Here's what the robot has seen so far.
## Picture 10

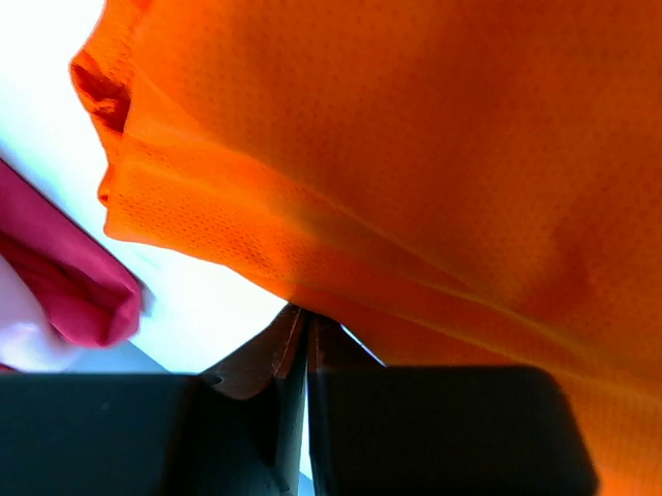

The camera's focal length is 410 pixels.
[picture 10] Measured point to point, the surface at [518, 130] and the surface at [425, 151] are 0.7 inches apart.
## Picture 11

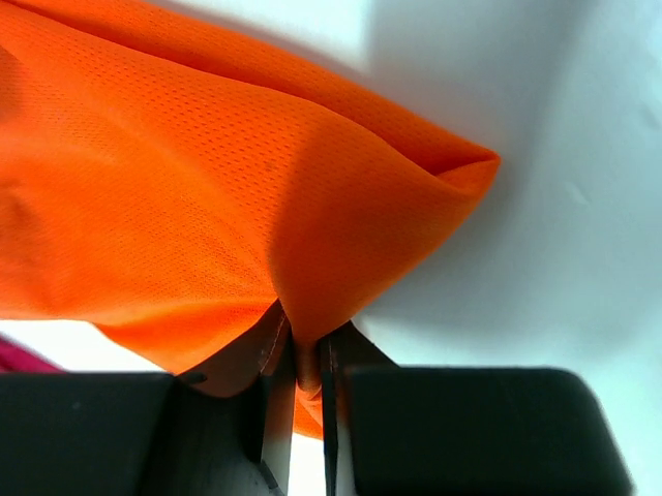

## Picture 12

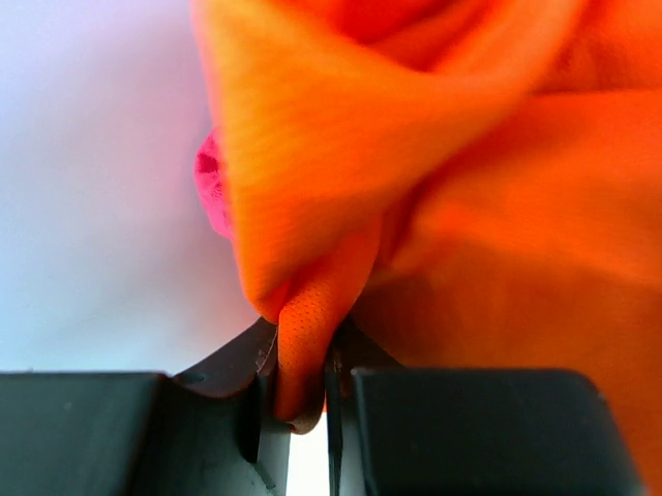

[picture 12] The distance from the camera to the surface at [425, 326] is 5.8 inches.
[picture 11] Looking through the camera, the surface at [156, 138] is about 4.4 inches away.
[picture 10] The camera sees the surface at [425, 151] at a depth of 3.2 inches.
